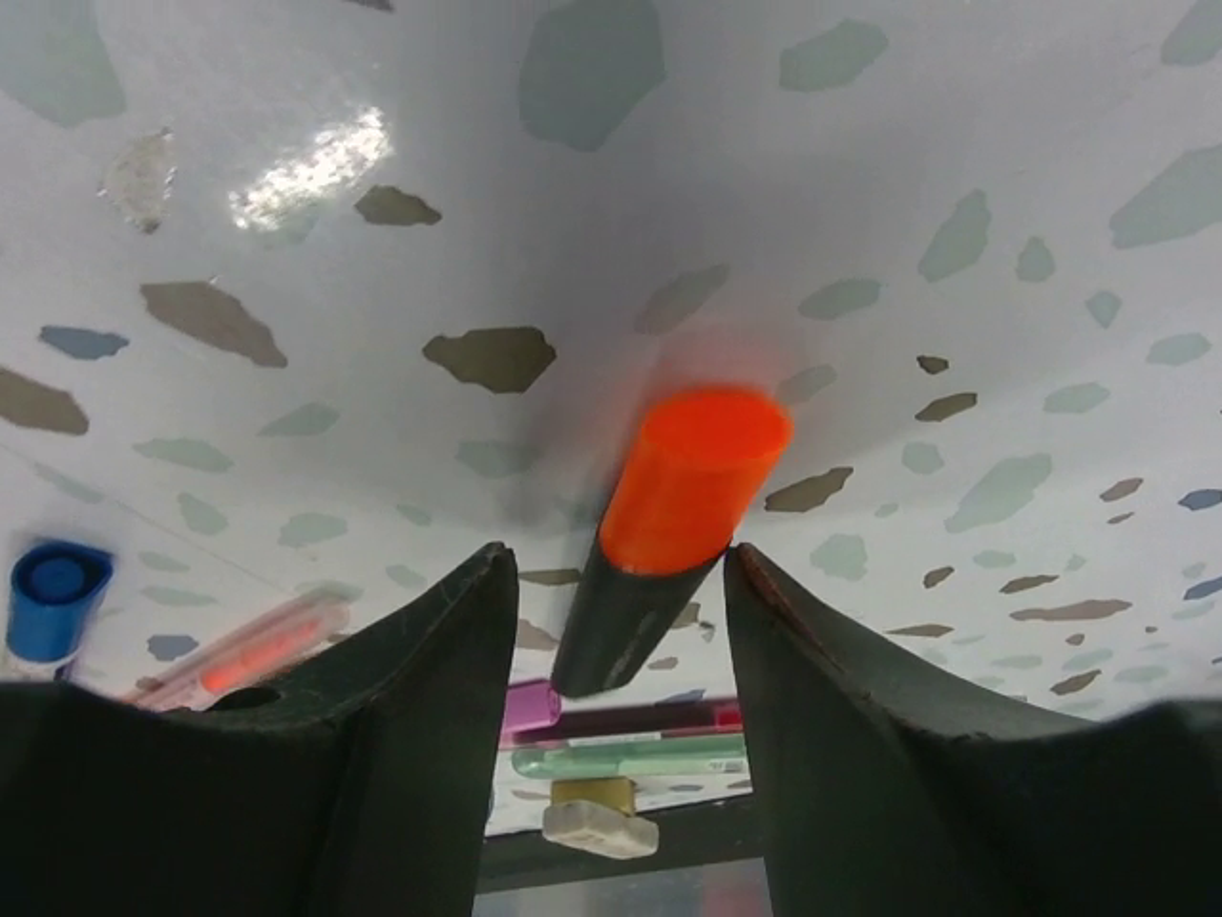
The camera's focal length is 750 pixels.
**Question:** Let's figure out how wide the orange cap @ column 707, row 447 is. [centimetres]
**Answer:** Around 2.3 cm, I'd say.

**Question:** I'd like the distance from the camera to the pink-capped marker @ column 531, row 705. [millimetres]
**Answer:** 221 mm from the camera.

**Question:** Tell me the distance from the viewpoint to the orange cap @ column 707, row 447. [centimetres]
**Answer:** It's 11.8 cm away.

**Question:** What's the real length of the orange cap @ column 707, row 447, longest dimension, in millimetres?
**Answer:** 39 mm, roughly.

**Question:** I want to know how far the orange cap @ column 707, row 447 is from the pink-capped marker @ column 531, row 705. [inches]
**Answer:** About 5.2 in.

